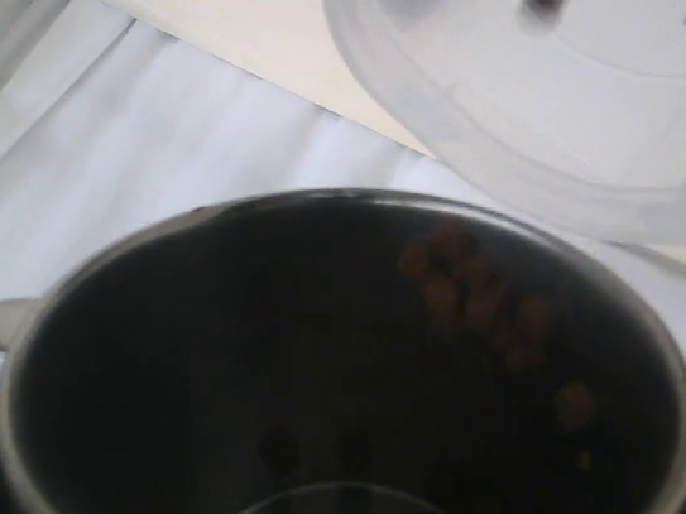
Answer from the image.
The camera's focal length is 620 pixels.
Looking through the camera, the point at (579,197) is about 13cm away.
The camera is separated from the point at (301,43) by 53cm.
The camera is separated from the point at (620,91) by 14cm.
